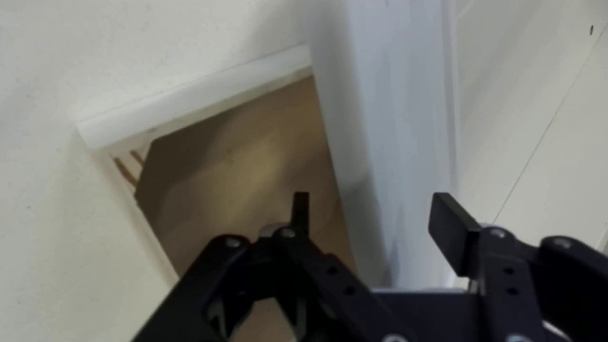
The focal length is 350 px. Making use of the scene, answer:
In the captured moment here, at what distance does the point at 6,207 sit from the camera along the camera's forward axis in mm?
149

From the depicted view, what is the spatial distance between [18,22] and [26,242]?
0.305 ft

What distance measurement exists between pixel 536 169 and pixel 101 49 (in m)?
0.50

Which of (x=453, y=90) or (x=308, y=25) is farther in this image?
(x=453, y=90)

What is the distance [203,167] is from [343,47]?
107mm

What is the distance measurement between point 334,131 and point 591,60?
54.7 cm

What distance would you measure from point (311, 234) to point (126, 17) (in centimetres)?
17.4

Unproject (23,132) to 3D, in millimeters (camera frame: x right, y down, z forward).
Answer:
(-118, -17, 146)

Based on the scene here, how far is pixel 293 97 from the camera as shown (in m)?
0.22

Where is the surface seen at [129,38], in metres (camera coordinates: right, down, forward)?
(-0.081, -0.061, 0.159)

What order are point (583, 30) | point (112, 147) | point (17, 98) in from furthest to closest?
point (583, 30), point (17, 98), point (112, 147)

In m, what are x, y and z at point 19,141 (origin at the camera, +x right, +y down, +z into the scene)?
(-0.120, -0.013, 0.146)

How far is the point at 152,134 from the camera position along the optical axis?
117 millimetres

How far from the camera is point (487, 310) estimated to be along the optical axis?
7.9cm

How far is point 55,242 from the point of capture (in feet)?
0.53

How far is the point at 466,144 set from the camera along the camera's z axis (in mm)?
356

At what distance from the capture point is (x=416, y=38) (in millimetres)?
203

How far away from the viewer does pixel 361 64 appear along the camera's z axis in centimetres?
13.1

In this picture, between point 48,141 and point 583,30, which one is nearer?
point 48,141

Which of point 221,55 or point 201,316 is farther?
point 221,55

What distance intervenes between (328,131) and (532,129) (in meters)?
0.41

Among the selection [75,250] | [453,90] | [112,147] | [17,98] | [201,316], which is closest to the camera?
[201,316]

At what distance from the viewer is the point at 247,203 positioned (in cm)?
21.6
